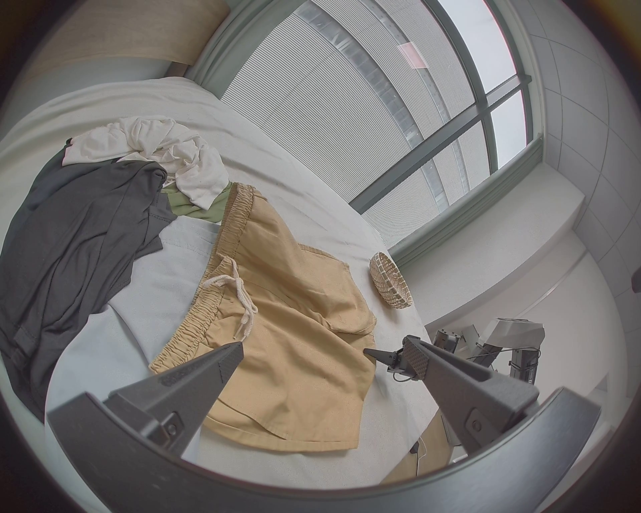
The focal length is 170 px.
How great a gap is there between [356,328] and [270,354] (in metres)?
0.22

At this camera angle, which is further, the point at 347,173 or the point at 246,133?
the point at 347,173

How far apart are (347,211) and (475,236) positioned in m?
1.67

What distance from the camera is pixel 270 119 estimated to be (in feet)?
3.02

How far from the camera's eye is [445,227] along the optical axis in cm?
166.5

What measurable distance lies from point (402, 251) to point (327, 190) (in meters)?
1.21

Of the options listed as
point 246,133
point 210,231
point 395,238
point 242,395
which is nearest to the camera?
point 242,395

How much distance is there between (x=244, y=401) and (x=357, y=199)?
159.9cm

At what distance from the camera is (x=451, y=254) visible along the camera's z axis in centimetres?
173.5

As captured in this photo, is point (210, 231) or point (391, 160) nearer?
point (210, 231)

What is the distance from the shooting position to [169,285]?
0.15 meters

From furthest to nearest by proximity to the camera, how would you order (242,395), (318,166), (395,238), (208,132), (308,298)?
(395,238), (318,166), (208,132), (308,298), (242,395)

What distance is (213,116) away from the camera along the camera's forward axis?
50.3 cm

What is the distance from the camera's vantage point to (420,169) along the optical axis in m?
1.27

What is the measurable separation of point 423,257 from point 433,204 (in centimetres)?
69.3

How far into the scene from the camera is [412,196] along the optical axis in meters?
1.47

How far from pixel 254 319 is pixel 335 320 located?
18.5 centimetres

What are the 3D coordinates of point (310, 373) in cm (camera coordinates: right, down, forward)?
(-1.5, 19.4, 25.4)

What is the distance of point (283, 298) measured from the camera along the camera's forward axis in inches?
11.06

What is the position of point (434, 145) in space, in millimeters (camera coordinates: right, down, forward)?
(947, -919, 1113)

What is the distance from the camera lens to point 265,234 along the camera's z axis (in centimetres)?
25.2

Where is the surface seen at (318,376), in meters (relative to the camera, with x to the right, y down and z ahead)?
(-0.001, 0.206, 0.260)

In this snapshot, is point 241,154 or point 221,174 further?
point 241,154
